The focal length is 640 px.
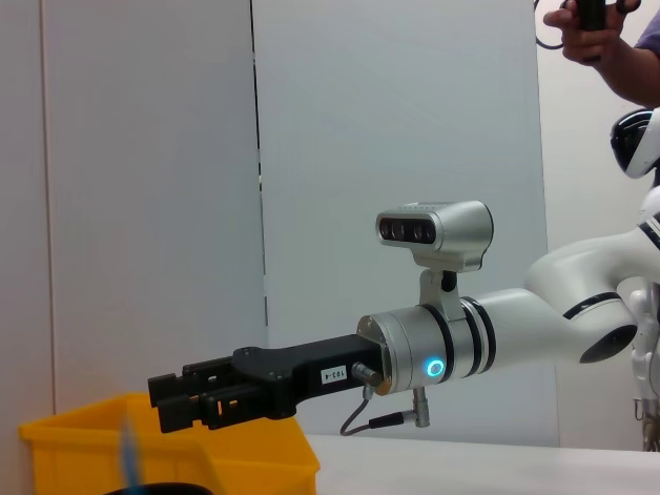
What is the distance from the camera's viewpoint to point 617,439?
237.5 centimetres

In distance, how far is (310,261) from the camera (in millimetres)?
939

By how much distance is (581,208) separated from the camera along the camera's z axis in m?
2.445

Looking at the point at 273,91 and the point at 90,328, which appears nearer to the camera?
the point at 90,328

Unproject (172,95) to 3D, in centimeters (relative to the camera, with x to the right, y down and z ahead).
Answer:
(-18.9, -18.3, 77.2)

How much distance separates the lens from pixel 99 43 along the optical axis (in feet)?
2.159

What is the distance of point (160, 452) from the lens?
48.6cm

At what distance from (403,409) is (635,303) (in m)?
1.648

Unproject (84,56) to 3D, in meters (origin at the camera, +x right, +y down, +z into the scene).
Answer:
(-0.243, -0.190, 0.637)

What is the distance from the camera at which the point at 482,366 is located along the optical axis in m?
0.490

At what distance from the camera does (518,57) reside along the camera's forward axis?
849mm

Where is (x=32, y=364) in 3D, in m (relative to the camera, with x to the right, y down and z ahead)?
(-0.259, 0.101, 0.557)

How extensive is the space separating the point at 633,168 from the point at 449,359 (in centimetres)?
182.8

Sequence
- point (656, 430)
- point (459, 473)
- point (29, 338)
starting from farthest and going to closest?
point (656, 430) → point (459, 473) → point (29, 338)

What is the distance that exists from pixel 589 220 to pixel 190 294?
6.617ft

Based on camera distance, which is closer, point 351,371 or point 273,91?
point 351,371

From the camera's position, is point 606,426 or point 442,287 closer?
point 442,287

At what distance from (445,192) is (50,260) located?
51.1 centimetres

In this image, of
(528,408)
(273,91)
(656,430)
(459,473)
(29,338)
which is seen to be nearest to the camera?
(29,338)

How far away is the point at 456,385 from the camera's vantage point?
86.9 cm

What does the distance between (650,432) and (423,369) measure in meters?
2.117

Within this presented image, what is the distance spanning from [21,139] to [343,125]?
47.2 cm

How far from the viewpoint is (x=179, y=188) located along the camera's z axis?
774 mm
